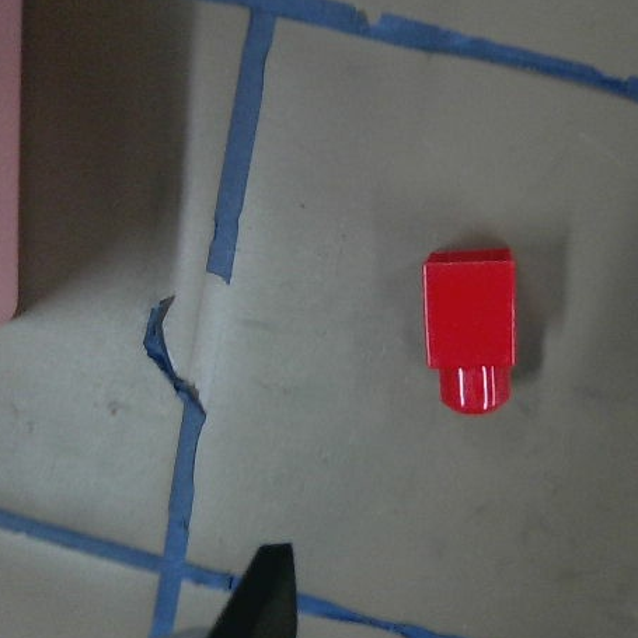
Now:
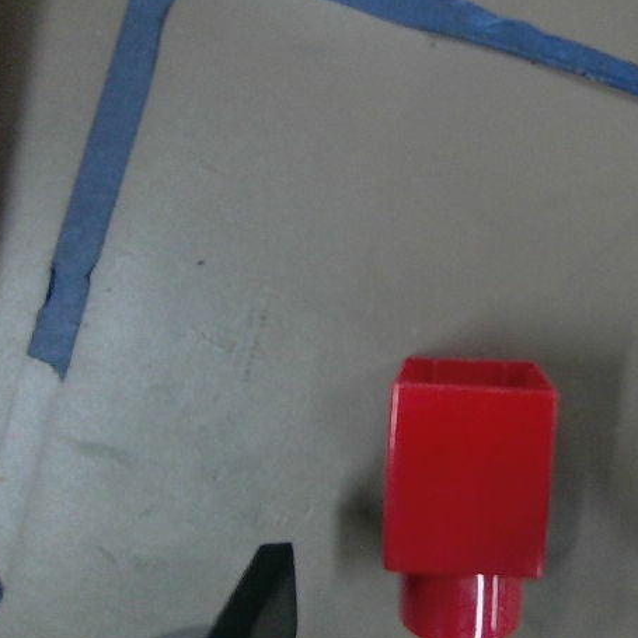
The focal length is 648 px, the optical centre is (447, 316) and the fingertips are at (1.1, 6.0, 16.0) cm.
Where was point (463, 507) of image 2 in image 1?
[468, 329]
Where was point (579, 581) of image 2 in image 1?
[549, 379]
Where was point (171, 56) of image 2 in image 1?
[271, 82]
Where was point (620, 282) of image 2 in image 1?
[558, 193]
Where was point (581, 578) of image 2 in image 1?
[550, 377]
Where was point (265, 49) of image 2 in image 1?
[327, 72]
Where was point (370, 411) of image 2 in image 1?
[413, 286]
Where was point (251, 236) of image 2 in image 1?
[331, 187]
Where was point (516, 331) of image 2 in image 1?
[497, 230]
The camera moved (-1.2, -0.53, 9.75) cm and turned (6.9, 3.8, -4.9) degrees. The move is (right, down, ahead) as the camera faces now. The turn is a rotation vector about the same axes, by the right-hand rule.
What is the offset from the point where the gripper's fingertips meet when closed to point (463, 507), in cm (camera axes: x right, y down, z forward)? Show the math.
Match in image 1: (468, 329)
Lens distortion: small
Without the rotation = (468, 329) rotated by (-6.9, -3.8, 4.9) degrees = (420, 408)
Shift in y = 408 - 507 = -99 px
Pixels from centre = 408 - 316 = 92 px
Depth = (focal length · move down - pixels from centre · move ahead) / shift = (648 · (-0.53) - 92 · 9.75) / (-99) = (-343.44 - 897) / (-99) = -1240.44 / (-99) = 12.5 cm
Right of the camera = (x - centre x) · depth / focal length = (463 - 447) · 12.5 / 648 = 0.3 cm
Down from the camera = (y - centre y) · depth / focal length = (507 - 316) · 12.5 / 648 = 3.7 cm
Offset = (right, down, depth) - fingertips = (0.3, 3.7, 12.5) - (1.1, 6.0, 16.0) = (-0.8, -2.3, -3.5) cm
Is that point where the fingertips would close? no
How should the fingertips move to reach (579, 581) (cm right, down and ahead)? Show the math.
Match in image 1: (549, 379)
Lens distortion: small
Without the rotation = (549, 379) rotated by (-6.9, -3.8, 4.9) degrees = (498, 465)
Shift in y = 465 - 581 = -116 px
Pixels from centre = 465 - 316 = 149 px
Depth = (focal length · move down - pixels from centre · move ahead) / shift = (648 · (-0.53) - 149 · 9.75) / (-116) = (-343.44 - 1452.75) / (-116) = -1796.19 / (-116) = 15.5 cm
Right of the camera = (x - centre x) · depth / focal length = (579 - 447) · 15.5 / 648 = 3.2 cm
Down from the camera = (y - centre y) · depth / focal length = (581 - 316) · 15.5 / 648 = 6.3 cm
Offset = (right, down, depth) - fingertips = (3.2, 6.3, 15.5) - (1.1, 6.0, 16.0) = (2.1, 0.3, -0.5) cm
Is that point where the fingertips would close? maybe
